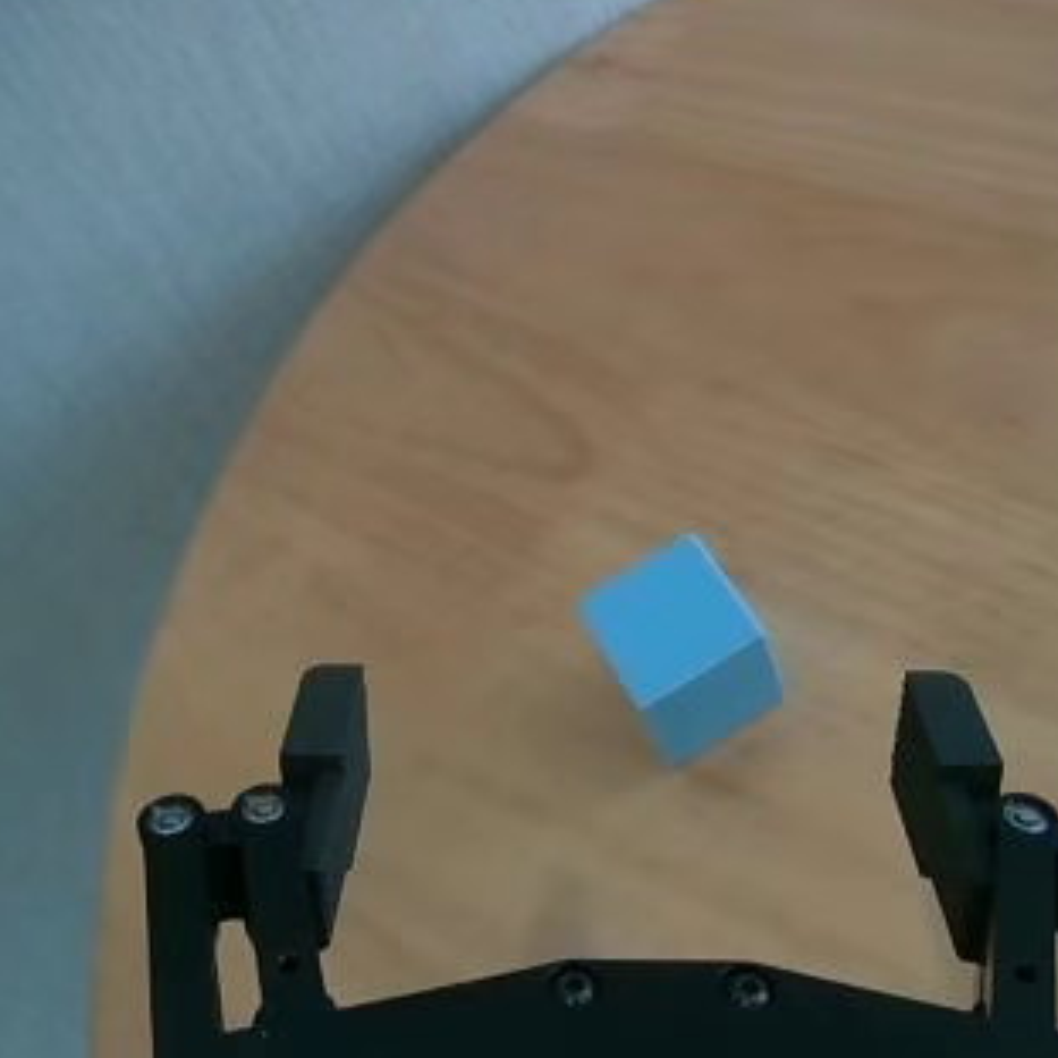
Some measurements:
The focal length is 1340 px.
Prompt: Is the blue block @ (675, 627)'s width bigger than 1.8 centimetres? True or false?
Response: true

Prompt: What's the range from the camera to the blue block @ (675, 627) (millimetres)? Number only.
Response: 273

